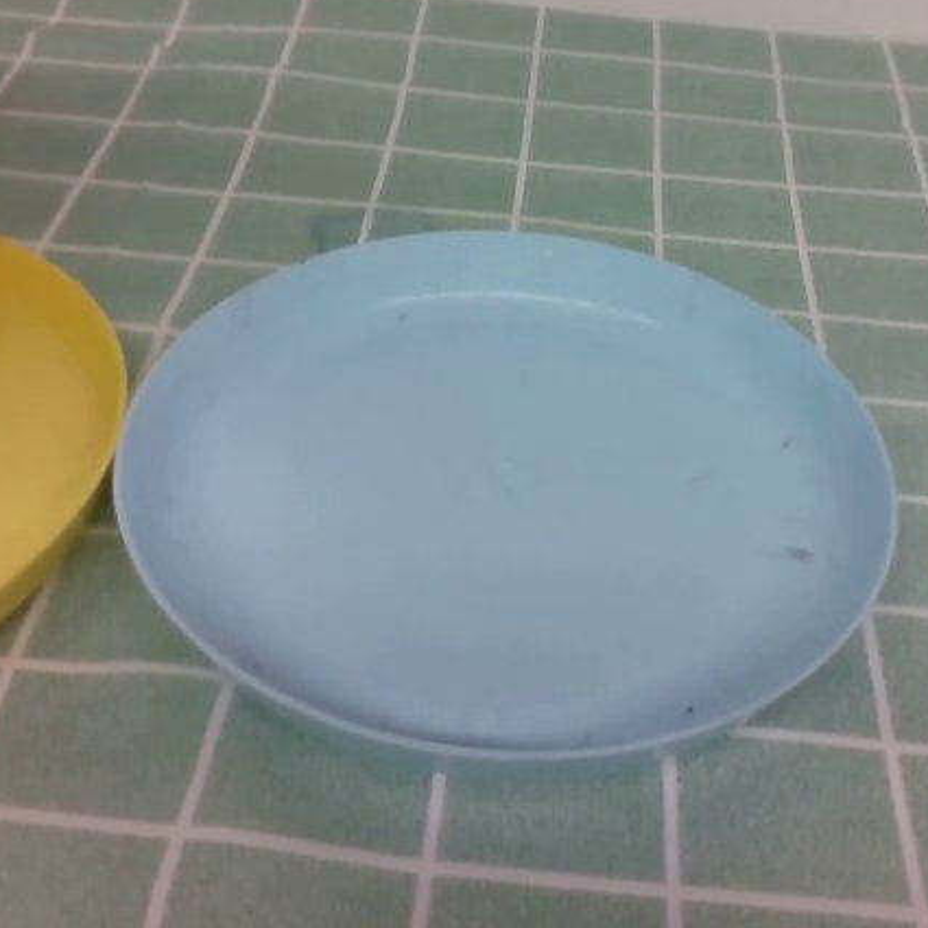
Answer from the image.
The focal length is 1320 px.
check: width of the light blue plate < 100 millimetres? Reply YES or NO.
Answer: NO.
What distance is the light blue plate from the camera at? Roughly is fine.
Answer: 341 millimetres.
